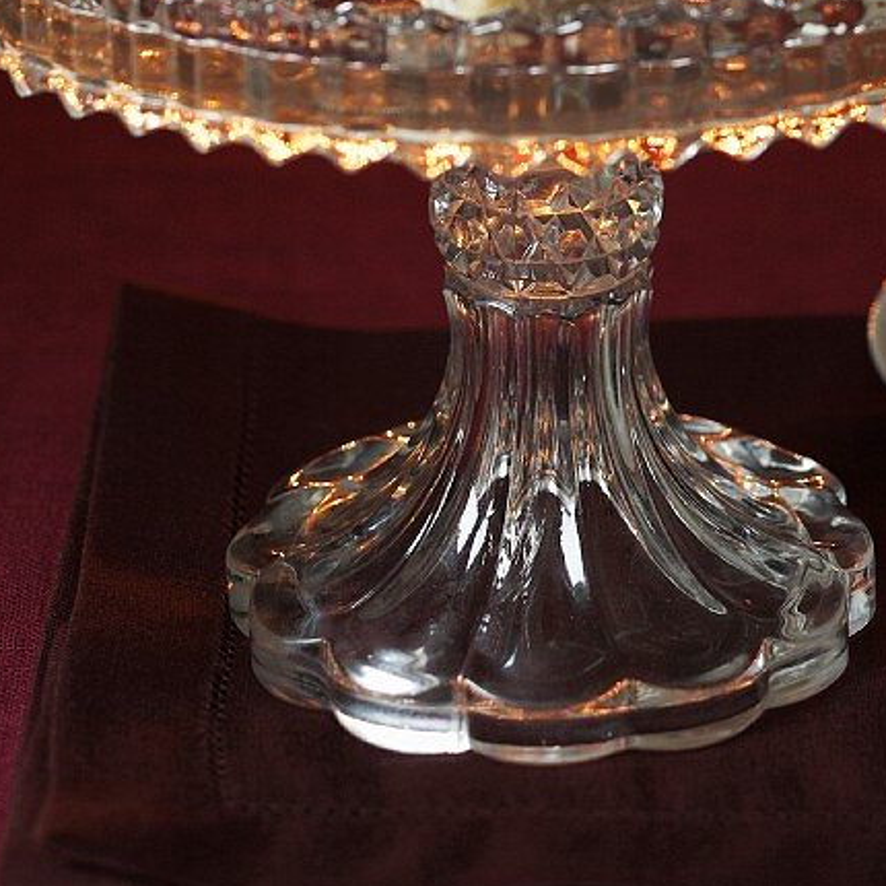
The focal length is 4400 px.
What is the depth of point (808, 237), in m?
0.956
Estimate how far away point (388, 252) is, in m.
0.949
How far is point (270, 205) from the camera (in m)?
0.972
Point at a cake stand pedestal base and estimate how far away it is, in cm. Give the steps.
Pixel: (553, 522)
Edges: (421, 753), (656, 176)
Size in the image = sqrt((656 - 421)^2 + (753 - 176)^2) = 623 px
Physical size: about 11.3 cm
Depth = focal length * physical size / size in the image = 4400 * 11.3 / 623 = 79.8 cm
